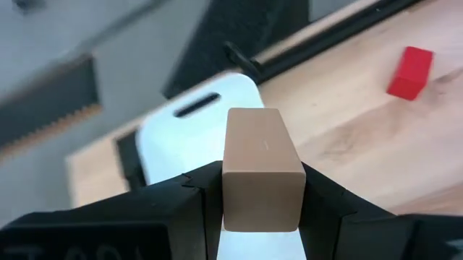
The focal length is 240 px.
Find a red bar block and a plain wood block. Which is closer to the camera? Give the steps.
Red bar block: pixel (409, 82), depth ≈ 25.0 cm
Plain wood block: pixel (264, 173), depth ≈ 8.0 cm
Depths: 8.0 < 25.0
Answer: plain wood block
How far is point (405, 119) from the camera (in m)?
0.259
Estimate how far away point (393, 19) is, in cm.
29.1
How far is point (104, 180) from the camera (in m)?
0.345
